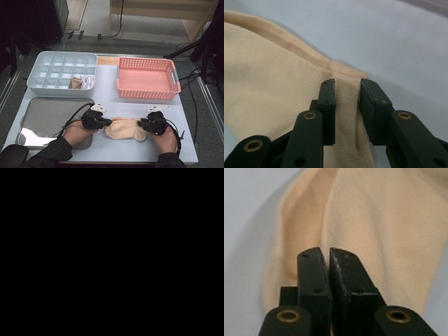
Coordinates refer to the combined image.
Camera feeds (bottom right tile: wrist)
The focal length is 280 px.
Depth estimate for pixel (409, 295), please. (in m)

0.148 m.

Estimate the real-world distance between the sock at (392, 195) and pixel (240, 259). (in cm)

10.0 cm.

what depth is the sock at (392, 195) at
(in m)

0.179 m.

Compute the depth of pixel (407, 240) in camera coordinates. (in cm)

17.0 cm.

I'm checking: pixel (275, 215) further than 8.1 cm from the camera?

Yes.

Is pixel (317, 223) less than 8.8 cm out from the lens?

No.

